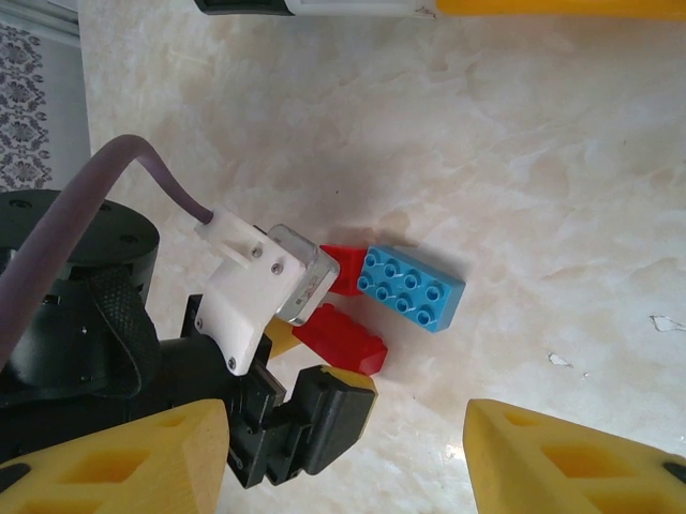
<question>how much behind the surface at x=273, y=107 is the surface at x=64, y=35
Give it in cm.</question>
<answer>31.0</answer>
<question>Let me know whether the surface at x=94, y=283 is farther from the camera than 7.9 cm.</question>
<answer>yes</answer>
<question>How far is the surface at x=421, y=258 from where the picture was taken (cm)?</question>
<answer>27.5</answer>
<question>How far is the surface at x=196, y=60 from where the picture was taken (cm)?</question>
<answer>43.1</answer>
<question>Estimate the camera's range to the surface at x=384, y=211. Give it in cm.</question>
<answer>29.1</answer>
